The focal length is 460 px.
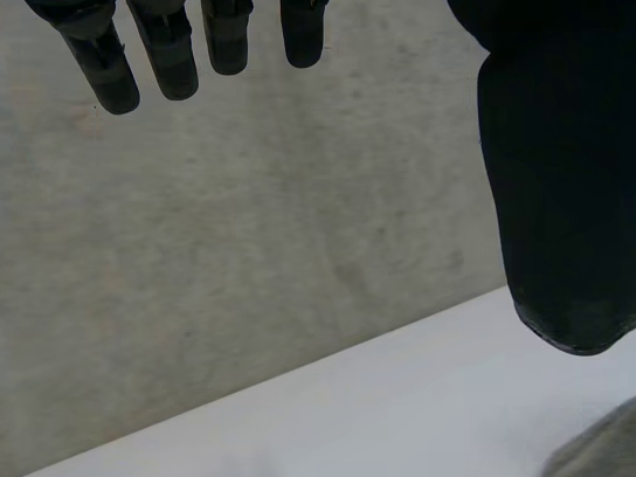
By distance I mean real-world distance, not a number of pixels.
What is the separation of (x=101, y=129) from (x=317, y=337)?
0.397m

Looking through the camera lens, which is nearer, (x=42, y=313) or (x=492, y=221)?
(x=42, y=313)

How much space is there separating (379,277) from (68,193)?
431mm

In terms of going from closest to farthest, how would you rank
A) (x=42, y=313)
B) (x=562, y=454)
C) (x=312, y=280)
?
1. (x=562, y=454)
2. (x=42, y=313)
3. (x=312, y=280)

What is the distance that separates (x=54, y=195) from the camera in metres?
0.554

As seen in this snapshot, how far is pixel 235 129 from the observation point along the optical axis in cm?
61.3

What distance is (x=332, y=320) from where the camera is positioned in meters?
0.669

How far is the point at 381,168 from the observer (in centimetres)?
67.8

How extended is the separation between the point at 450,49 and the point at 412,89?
0.304 ft

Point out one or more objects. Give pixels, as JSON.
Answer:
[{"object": "towel", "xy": [629, 460]}]

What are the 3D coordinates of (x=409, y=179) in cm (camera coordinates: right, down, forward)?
(13.8, -8.9, 69.3)

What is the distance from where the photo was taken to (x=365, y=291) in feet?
2.238

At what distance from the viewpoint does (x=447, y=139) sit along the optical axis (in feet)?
2.322

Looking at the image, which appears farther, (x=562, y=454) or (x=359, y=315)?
(x=359, y=315)

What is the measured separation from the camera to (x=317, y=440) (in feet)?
1.503

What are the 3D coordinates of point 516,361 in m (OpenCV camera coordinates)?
(0.220, 0.137, 0.505)

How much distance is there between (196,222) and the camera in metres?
0.605

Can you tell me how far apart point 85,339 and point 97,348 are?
0.061ft
